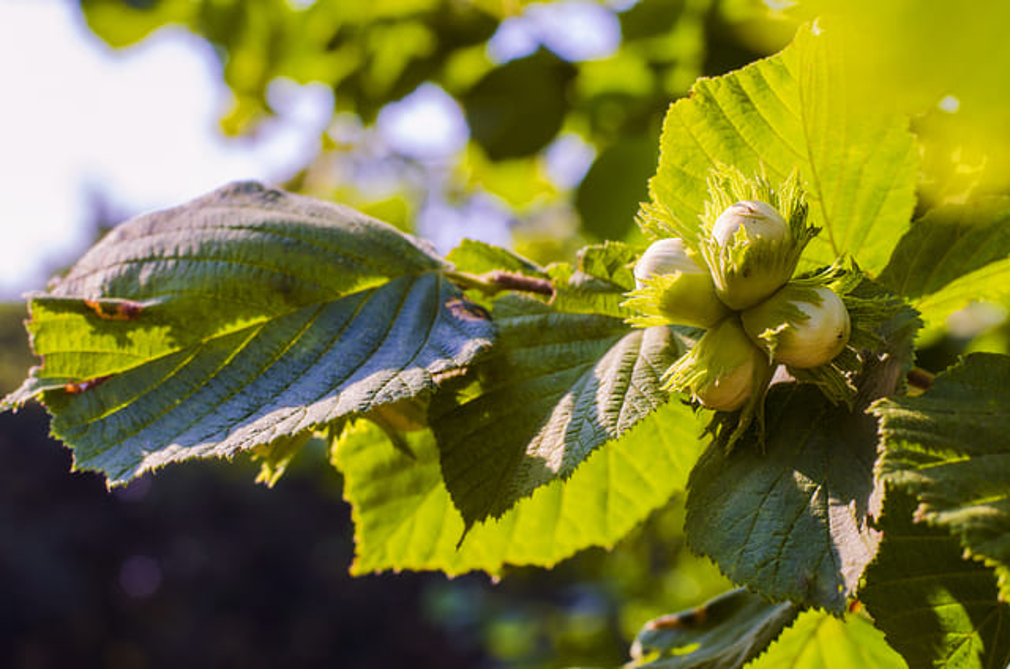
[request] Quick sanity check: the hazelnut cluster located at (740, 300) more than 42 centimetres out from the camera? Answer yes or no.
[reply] No
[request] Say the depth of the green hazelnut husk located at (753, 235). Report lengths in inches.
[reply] It's about 7.4 inches away.
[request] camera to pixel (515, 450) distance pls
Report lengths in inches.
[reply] The depth is 8.6 inches.
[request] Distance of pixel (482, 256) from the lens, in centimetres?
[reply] The depth is 27.0 centimetres.
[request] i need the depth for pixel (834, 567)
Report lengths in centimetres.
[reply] It's about 18.5 centimetres away.
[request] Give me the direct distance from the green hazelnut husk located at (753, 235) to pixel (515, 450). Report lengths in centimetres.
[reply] It's about 6.4 centimetres.
